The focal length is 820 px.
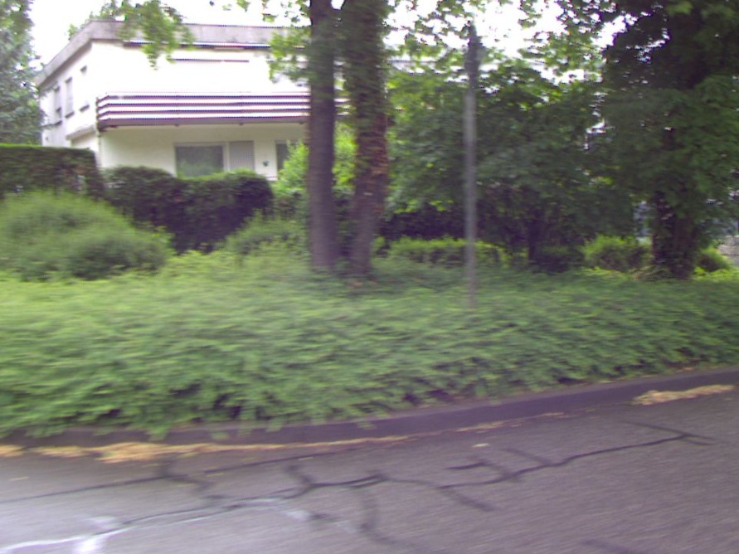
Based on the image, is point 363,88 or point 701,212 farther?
point 701,212

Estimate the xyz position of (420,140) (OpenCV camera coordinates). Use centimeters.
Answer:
(70, -183, 1148)

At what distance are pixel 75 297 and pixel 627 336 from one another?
5318 millimetres

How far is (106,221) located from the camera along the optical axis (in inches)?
397

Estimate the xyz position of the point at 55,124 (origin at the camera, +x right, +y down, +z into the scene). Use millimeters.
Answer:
(-13300, -6133, 32812)

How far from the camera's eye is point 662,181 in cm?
1156

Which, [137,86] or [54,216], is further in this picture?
[137,86]

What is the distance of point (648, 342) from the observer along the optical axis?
8.52 metres

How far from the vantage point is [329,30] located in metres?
8.21

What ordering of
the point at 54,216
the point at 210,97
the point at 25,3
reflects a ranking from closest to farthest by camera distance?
the point at 54,216
the point at 25,3
the point at 210,97

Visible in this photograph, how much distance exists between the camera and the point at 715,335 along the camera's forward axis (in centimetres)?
928

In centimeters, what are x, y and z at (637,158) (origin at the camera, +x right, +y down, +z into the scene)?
(342, -149, 1100)

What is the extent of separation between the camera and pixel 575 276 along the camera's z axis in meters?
10.3

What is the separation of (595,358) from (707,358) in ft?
5.61

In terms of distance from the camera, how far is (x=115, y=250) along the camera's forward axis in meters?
9.87

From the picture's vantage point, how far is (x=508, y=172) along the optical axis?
1056 centimetres

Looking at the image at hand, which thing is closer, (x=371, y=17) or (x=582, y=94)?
(x=371, y=17)

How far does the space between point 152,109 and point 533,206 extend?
714 inches

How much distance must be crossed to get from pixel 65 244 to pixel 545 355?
5.90 m

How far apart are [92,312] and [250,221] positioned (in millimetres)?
7018

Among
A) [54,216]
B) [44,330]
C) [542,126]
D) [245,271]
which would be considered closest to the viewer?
[44,330]

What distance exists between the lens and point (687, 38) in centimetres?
1213

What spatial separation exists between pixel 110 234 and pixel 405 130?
450 centimetres
